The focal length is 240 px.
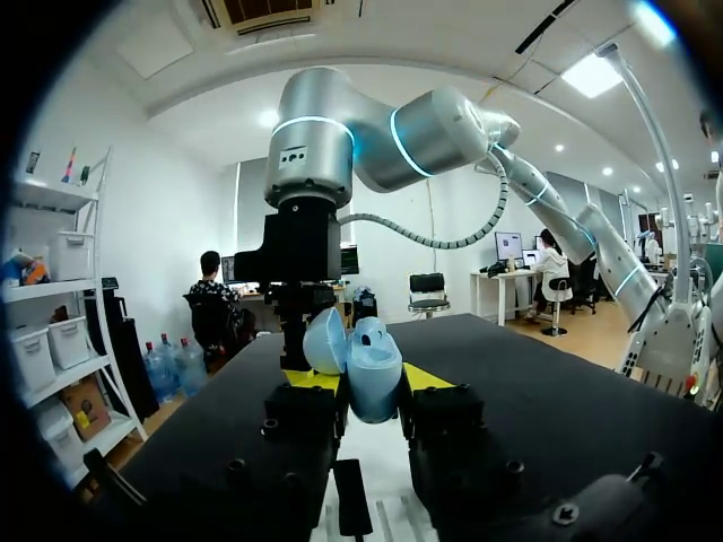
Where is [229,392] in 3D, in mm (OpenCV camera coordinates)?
(-240, 195, 311)

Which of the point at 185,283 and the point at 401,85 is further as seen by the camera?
the point at 185,283

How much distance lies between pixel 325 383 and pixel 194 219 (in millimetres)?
3039

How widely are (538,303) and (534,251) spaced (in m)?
0.647

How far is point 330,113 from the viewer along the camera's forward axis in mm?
204

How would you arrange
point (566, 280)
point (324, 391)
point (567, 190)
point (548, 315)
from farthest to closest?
point (567, 190)
point (548, 315)
point (566, 280)
point (324, 391)

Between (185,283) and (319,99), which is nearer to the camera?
(319,99)

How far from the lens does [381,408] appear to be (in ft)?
0.327

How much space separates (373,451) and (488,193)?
132.44 inches

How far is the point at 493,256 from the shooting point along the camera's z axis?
286.0cm

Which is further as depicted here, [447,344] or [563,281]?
[563,281]

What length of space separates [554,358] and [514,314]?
307.7 centimetres

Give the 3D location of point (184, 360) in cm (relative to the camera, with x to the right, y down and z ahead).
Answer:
(-142.3, 64.3, 129.5)

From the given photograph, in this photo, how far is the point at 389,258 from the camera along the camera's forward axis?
2924 millimetres

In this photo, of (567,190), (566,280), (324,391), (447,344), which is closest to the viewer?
(324,391)

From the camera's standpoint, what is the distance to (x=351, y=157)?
24.1 centimetres

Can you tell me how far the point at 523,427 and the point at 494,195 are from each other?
3.328 m

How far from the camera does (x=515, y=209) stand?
114.88 inches

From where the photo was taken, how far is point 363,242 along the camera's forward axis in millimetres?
2903

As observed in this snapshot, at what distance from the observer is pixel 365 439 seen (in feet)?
0.689

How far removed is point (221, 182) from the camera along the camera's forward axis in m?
2.754

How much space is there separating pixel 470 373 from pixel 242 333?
2.192m

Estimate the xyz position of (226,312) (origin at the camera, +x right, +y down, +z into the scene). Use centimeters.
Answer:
(-125.8, 31.3, 175.2)
